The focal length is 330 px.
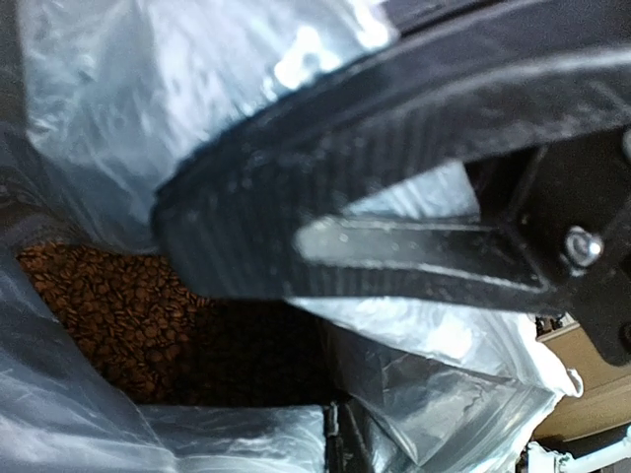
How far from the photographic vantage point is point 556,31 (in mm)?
24

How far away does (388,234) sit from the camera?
48 millimetres

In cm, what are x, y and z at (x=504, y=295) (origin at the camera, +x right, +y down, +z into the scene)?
(3.2, 0.9, 5.3)

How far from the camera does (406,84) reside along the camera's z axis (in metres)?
0.027

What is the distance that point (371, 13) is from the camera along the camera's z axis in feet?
0.106

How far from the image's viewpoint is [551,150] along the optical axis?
0.140 ft

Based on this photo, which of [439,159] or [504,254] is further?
[504,254]

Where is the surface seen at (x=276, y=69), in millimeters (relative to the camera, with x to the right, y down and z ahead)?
(-6, -20, 34)

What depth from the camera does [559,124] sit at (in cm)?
2.7

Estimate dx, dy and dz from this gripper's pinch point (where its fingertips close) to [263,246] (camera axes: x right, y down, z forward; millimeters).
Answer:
(-8, -53, -56)

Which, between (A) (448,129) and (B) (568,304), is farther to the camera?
(B) (568,304)

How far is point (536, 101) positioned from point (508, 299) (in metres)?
0.039

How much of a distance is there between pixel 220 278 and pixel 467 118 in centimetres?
3.4

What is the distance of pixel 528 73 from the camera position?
2.4 cm

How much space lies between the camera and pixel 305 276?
0.043 metres

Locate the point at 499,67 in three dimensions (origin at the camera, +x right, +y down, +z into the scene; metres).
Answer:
(0.016, -0.016, 0.024)

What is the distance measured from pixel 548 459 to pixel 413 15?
999 millimetres

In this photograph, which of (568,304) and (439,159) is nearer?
(439,159)

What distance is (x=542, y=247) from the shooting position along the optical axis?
52 mm

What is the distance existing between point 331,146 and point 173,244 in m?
0.020

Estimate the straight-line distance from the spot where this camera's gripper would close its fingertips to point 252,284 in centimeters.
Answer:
7.1
